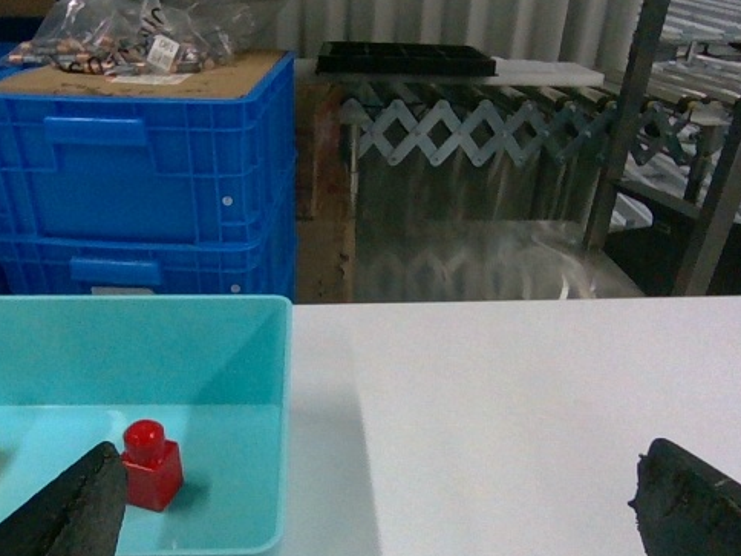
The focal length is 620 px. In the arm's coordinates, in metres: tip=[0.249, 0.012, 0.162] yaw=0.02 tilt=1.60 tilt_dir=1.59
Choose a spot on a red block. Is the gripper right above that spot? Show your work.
Red block: at (149, 464)
Going straight down, the gripper lands: below the image
Offset right in the image ≈ -0.120 m
Offset up in the image ≈ 0.218 m
Image right, in the arm's axes = (cos(yaw), sin(yaw)) = (cos(0.02), sin(0.02)) = (1.000, 0.020)
Image up, in the arm's axes = (-sin(yaw), cos(yaw)) = (-0.020, 1.000)
Move = offset right × image right + offset up × image up = -0.120 × (1.000, 0.020) + 0.218 × (-0.020, 1.000) = (-0.124, 0.216) m
New position = tip + move = (0.249, 0.012) + (-0.124, 0.216) = (0.125, 0.228) m
Distance to move = √((-0.124)² + 0.216²) = 0.249 m
Lined up (within 0.02 m)? 0.249 ≥ 0.02, so no
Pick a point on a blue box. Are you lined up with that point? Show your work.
Blue box: at (264, 389)
Going straight down, the gripper lands: below the image
Offset right in the image ≈ -0.057 m
Offset up in the image ≈ 0.329 m
Image right, in the arm's axes = (cos(yaw), sin(yaw)) = (cos(0.02), sin(0.02)) = (1.000, 0.020)
Image up, in the arm's axes = (-sin(yaw), cos(yaw)) = (-0.020, 1.000)
Move = offset right × image right + offset up × image up = -0.057 × (1.000, 0.020) + 0.329 × (-0.020, 1.000) = (-0.064, 0.328) m
New position = tip + move = (0.249, 0.012) + (-0.064, 0.328) = (0.185, 0.340) m
Distance to move = √((-0.064)² + 0.328²) = 0.334 m
Lined up (within 0.02 m)? 0.334 ≥ 0.02, so no
